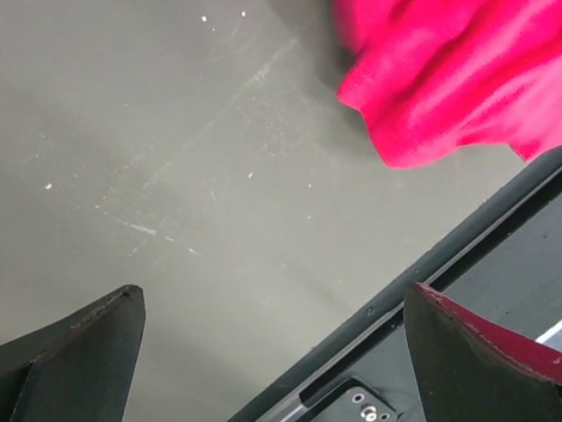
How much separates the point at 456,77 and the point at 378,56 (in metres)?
0.039

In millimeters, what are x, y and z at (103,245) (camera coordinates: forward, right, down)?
(292, -113, 22)

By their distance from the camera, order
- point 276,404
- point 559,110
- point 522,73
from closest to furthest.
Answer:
1. point 522,73
2. point 559,110
3. point 276,404

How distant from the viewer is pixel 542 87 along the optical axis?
0.244 meters

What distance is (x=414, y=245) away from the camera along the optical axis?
34.7 centimetres

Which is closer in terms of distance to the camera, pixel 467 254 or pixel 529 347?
pixel 529 347

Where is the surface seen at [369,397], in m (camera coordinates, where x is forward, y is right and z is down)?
(0.398, 0.077, 0.162)

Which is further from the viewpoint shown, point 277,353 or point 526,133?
point 277,353

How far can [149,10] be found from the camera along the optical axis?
24.4cm

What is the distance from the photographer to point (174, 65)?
0.258 metres

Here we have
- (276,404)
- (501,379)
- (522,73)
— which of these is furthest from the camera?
(276,404)

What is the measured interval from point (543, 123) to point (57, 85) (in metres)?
0.268

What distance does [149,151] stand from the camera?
10.81 inches

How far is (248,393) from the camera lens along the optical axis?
14.78 inches

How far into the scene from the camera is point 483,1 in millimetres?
223

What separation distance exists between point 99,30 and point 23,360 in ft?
0.676

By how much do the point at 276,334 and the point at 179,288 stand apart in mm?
86

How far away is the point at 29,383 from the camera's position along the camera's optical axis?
0.078 meters

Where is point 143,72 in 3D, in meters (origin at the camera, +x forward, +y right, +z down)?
(0.256, -0.075, -0.075)

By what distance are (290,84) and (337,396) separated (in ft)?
0.862

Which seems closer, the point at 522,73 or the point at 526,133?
the point at 522,73

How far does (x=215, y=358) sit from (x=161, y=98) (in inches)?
7.74

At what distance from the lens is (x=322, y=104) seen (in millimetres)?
286
